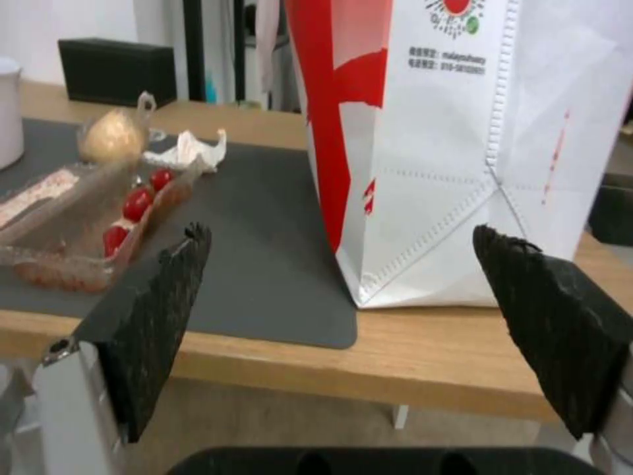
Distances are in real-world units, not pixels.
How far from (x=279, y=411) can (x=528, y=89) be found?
1.050m

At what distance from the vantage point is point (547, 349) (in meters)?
0.089

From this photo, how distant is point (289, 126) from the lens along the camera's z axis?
71.5cm

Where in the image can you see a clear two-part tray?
(86, 218)

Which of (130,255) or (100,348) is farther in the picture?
(130,255)

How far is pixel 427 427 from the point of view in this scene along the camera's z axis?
111.2 cm

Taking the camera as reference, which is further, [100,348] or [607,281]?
[607,281]

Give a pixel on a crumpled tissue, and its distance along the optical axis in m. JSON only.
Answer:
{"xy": [188, 148], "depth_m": 0.480}

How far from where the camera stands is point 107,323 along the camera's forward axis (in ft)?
0.234

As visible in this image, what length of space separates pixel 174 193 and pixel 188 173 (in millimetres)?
41

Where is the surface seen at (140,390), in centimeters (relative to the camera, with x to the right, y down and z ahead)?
(-4.2, 2.7, 7.6)

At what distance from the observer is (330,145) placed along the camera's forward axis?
282 mm

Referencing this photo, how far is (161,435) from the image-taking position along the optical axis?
1.000m

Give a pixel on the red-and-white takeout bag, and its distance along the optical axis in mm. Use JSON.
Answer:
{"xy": [461, 152], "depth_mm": 248}

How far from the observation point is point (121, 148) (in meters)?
0.448

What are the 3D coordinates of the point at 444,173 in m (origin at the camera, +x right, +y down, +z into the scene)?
(0.101, -0.038, 0.253)

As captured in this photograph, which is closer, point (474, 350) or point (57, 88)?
point (474, 350)

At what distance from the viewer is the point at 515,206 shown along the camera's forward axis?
0.262m

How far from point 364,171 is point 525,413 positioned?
0.193m

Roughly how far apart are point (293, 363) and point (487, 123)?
0.659 feet
